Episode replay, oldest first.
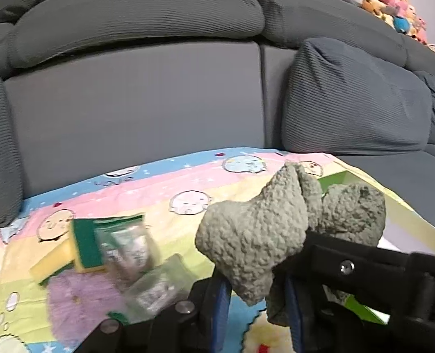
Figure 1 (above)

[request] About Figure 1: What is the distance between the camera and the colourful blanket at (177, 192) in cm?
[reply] 49.0
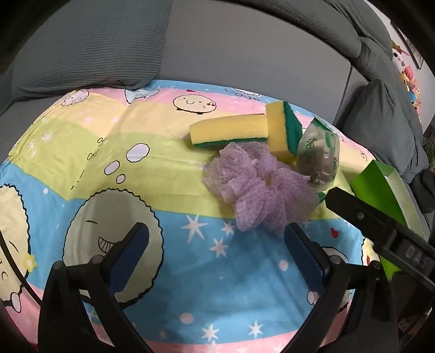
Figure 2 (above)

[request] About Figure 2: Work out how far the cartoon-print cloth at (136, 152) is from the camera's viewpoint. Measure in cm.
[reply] 19.6
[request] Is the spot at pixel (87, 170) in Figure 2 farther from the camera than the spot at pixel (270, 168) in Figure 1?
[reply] No.
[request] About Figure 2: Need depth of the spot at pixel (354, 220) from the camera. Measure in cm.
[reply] 8.7
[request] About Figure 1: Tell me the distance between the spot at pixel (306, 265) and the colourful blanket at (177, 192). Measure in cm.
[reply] 42.6
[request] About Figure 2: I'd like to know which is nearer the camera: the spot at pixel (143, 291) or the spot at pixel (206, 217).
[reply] spot at pixel (143, 291)
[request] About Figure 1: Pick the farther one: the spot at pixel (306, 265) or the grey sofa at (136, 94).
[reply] grey sofa at (136, 94)
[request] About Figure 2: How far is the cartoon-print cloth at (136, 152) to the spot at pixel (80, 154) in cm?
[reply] 9.4
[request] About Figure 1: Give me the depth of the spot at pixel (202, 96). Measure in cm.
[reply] 64.7
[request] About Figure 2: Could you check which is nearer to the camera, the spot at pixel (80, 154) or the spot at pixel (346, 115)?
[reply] spot at pixel (80, 154)
